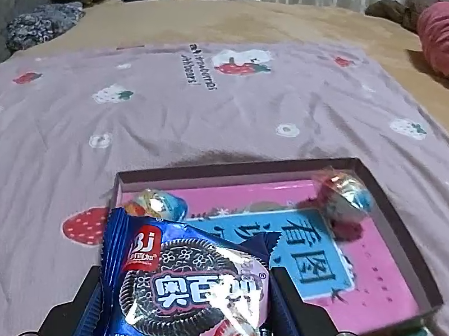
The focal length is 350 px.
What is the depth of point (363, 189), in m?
0.341
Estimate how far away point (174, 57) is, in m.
0.739
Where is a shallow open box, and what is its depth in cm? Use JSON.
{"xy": [386, 257], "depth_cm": 32.2}
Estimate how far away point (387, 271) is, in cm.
30.9
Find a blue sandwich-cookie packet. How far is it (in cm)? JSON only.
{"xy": [192, 294], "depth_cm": 10.4}
